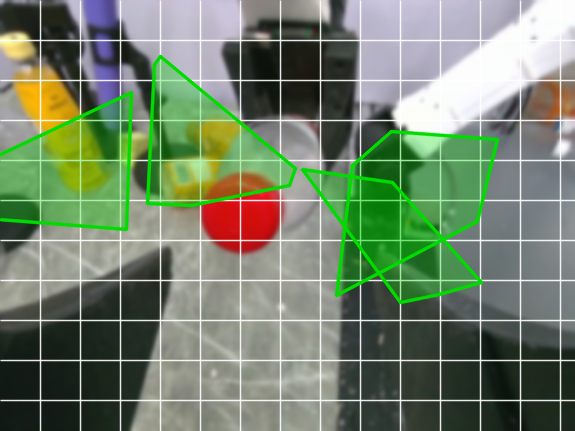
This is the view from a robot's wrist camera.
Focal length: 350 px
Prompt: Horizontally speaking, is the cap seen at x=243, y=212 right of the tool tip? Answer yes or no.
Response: no

